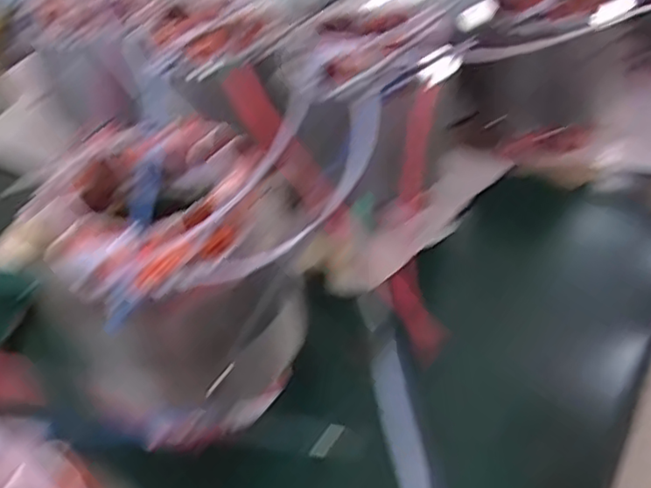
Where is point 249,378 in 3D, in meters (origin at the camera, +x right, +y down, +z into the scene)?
(-0.054, 0.097, 0.460)

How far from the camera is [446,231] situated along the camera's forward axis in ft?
2.037

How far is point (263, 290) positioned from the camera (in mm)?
379

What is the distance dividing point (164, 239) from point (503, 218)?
403mm

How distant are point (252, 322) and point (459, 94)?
48.1 centimetres

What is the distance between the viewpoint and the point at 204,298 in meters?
0.371

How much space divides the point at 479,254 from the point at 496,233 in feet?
0.093

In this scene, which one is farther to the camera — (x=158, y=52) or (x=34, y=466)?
(x=158, y=52)

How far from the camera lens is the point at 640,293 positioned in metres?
0.558

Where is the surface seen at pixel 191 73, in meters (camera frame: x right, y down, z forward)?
(-0.131, -0.166, 0.623)

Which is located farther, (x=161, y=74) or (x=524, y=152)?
(x=524, y=152)

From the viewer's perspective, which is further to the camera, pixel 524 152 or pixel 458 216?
pixel 524 152

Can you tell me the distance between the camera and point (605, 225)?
0.618 meters

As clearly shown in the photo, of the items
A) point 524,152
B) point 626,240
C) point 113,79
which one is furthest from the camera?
point 113,79

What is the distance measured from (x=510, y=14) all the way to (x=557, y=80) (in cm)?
8.5

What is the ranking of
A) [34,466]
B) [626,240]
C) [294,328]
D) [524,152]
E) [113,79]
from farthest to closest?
[113,79]
[524,152]
[626,240]
[294,328]
[34,466]

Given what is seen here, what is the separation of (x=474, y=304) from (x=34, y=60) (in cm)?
58.9

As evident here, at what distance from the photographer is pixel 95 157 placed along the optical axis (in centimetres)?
41.2

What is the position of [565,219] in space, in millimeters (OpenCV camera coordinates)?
(238, -24, 634)

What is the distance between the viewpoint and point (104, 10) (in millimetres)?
736

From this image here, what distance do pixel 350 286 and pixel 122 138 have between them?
0.830 ft

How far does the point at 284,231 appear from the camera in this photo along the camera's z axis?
441 mm

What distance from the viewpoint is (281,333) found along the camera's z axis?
0.465 meters
